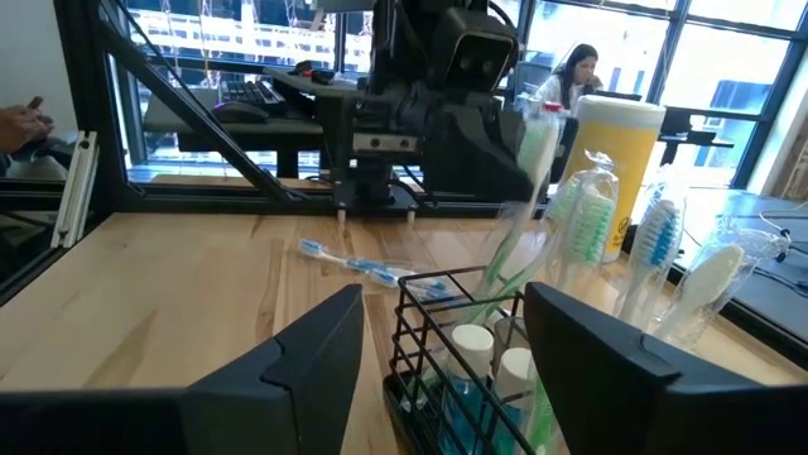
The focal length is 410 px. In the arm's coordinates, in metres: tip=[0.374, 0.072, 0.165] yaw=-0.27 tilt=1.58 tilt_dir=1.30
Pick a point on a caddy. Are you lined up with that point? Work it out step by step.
Caddy: pixel (457, 341)
Spot straight below the gripper: below the picture
Offset right in the picture: about 0.016 m
Offset up in the picture: about 0.084 m
Picture right, in the arm's axes = (cos(yaw), sin(yaw)) = (cos(-0.27), sin(-0.27)) = (0.964, -0.267)
Picture up, in the arm's axes = (-sin(yaw), cos(yaw)) = (0.267, 0.964)
Move = offset right * picture right + offset up * picture up = 0.016 * (0.964, -0.267) + 0.084 * (0.267, 0.964) = (0.038, 0.077) m
New position = tip + move = (0.374, 0.072) + (0.038, 0.077) = (0.412, 0.149) m
Length of the move = sqrt(0.038^2 + 0.077^2) = 0.086 m
Lined up (within 0.02 m)? 0.086 >= 0.02, so no
